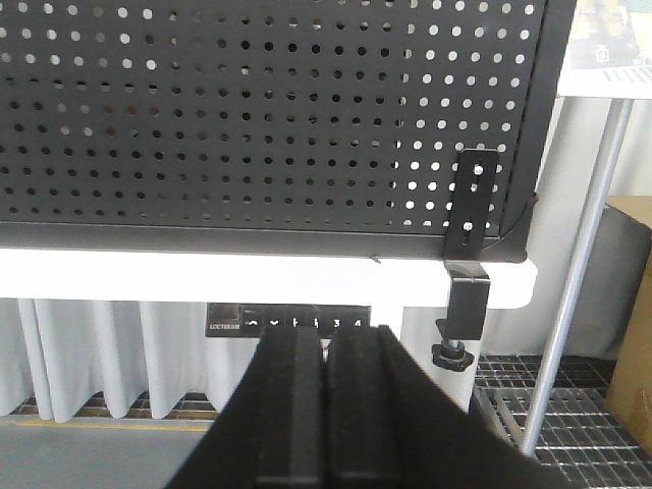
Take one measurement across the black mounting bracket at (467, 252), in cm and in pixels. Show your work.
Physical size: about 18.1 cm
Edges: (454, 369), (480, 150)
Size in the image = sqrt((480 - 454)^2 + (369 - 150)^2) = 221 px
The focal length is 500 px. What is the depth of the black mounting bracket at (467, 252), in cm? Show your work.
Distance = focal length * physical size / size in the image = 500 * 18.1 / 221 = 41.0 cm
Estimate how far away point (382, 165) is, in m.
0.388
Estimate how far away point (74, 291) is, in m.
0.391
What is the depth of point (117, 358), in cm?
127.5
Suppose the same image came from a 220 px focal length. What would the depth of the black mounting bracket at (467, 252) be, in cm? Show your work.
Distance = focal length * physical size / size in the image = 220 * 18.1 / 221 = 18.0 cm
